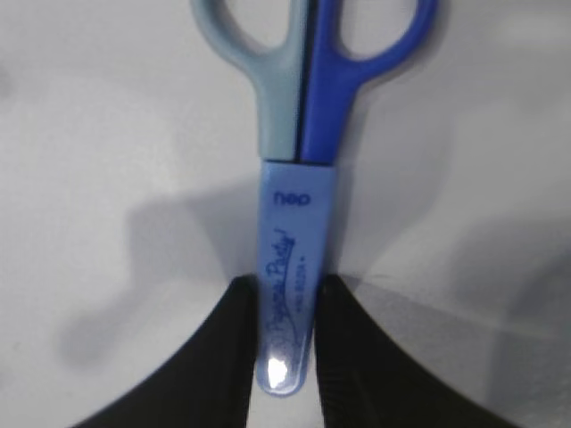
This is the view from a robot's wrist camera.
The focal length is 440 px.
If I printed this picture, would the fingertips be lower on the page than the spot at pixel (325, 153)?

yes

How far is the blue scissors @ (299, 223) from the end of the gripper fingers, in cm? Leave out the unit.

2.6

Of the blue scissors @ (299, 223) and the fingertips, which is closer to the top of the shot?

the blue scissors @ (299, 223)

